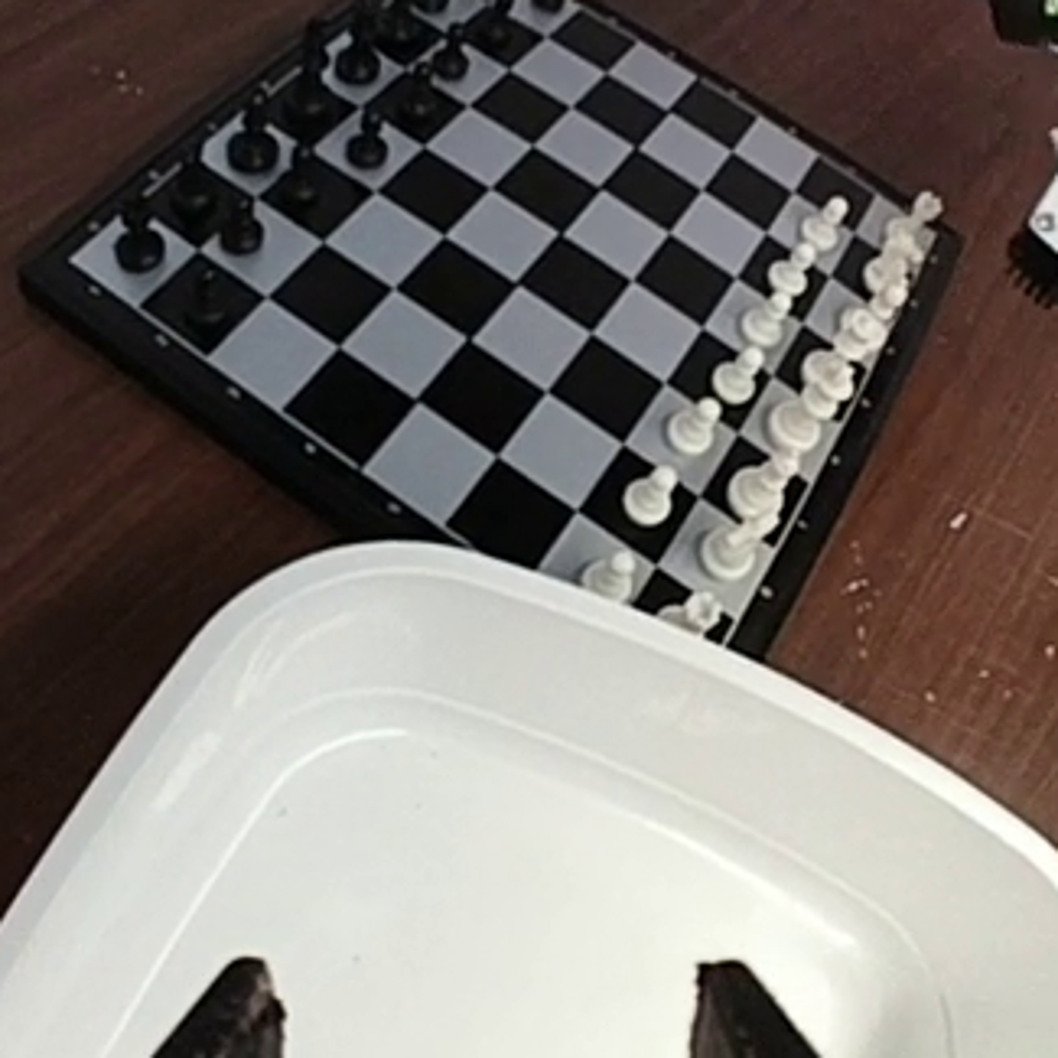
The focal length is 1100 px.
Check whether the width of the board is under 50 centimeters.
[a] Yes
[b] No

a

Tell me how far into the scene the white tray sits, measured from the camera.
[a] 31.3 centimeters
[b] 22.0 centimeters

a

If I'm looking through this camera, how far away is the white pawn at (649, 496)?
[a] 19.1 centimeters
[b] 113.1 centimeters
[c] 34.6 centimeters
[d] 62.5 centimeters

c

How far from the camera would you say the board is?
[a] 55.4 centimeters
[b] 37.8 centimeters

b

